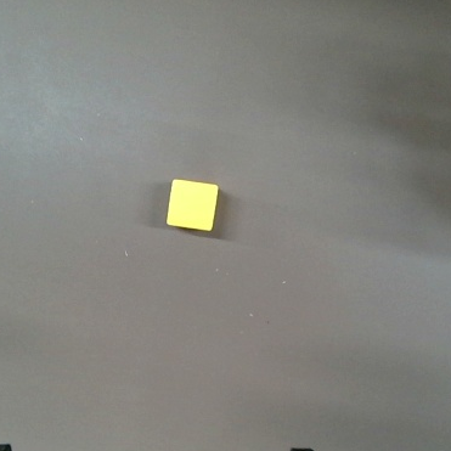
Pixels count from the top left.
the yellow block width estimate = 49 millimetres.
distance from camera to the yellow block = 511 millimetres.
